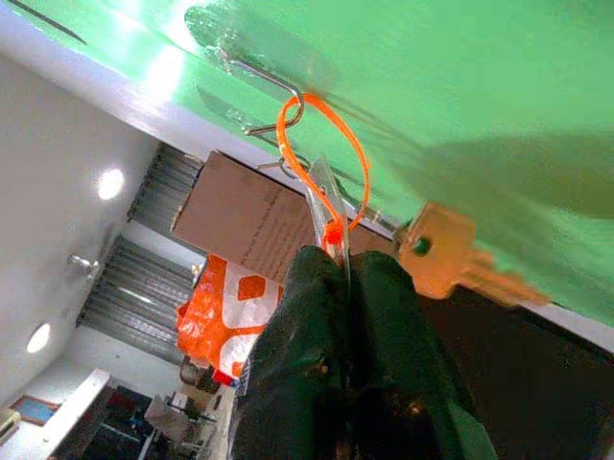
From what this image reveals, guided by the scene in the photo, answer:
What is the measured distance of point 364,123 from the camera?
10.5cm

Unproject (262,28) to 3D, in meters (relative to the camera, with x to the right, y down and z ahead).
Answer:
(-0.009, -0.042, 0.080)

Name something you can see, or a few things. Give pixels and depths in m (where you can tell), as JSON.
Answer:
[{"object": "brass key", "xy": [451, 253]}, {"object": "wall hook", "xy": [276, 79], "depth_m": 0.103}]

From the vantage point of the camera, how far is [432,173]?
11.6cm

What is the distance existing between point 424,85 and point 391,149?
0.141 ft

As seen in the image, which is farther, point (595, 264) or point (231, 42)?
point (595, 264)

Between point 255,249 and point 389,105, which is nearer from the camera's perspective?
point 389,105

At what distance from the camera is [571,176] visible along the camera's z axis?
0.253 ft

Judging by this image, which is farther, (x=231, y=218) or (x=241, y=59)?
(x=231, y=218)

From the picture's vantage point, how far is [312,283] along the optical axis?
0.07 meters

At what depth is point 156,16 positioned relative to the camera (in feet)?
0.34

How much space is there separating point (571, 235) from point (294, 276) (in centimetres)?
8.5

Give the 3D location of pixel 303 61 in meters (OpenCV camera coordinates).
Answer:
(-0.001, -0.038, 0.088)

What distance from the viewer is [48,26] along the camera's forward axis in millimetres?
213

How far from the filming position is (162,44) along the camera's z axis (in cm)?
13.1

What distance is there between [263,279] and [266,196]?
0.703 ft

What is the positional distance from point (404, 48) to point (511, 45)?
0.055 feet

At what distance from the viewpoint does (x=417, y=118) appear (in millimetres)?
86
